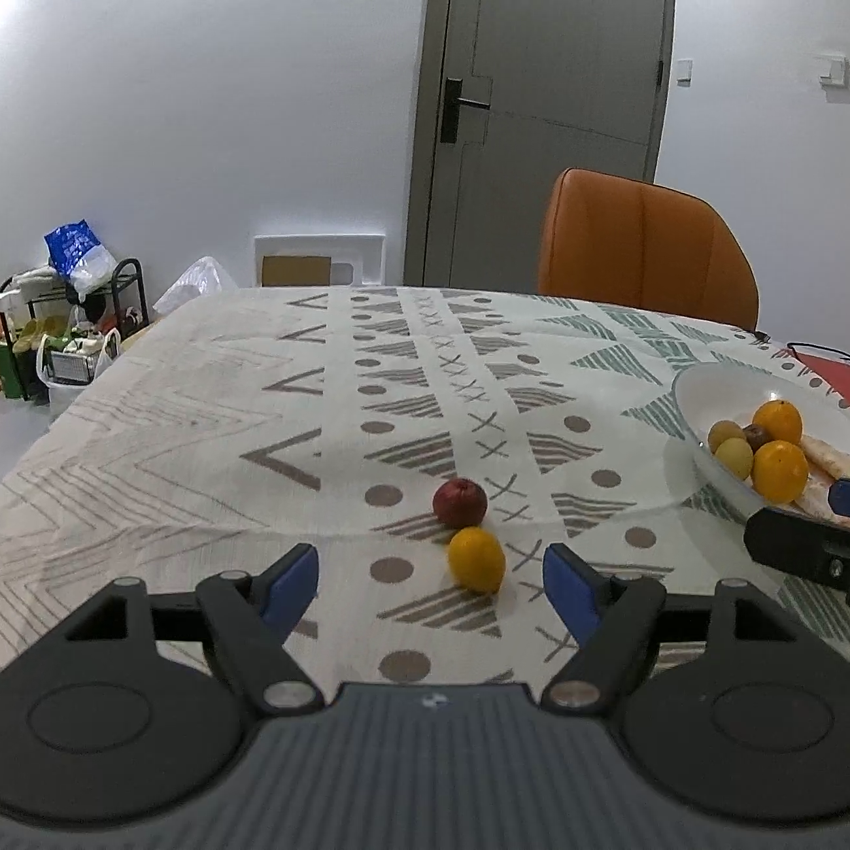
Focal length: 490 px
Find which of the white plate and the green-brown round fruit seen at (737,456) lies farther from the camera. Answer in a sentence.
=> The white plate sits farther back.
